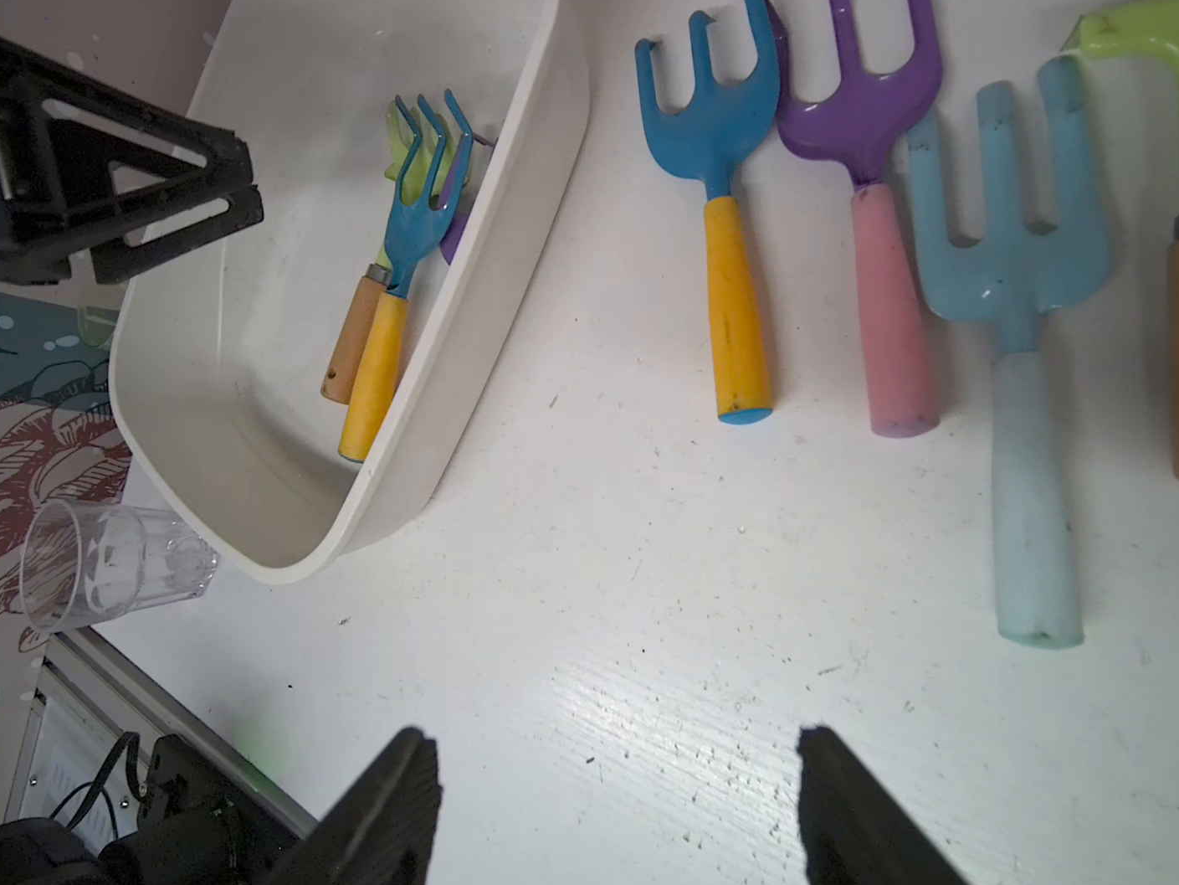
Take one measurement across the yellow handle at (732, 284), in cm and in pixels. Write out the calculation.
Physical span ≈ 10.4 cm
Opposite edges: (724, 196), (746, 423)
Span in pixels = √((746 − 724)² + (423 − 196)²) = 228 px
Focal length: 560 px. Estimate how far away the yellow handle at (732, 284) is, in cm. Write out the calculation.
Distance from the camera = focal length × physical span / span in pixels = 560 × 10.4 / 228 = 25.5 cm
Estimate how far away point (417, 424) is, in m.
0.28
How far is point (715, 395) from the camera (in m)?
0.27
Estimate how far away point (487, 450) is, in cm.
33.6
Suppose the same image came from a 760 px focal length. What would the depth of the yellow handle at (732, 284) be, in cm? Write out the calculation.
Distance from the camera = focal length × physical span / span in pixels = 760 × 10.4 / 228 = 34.7 cm
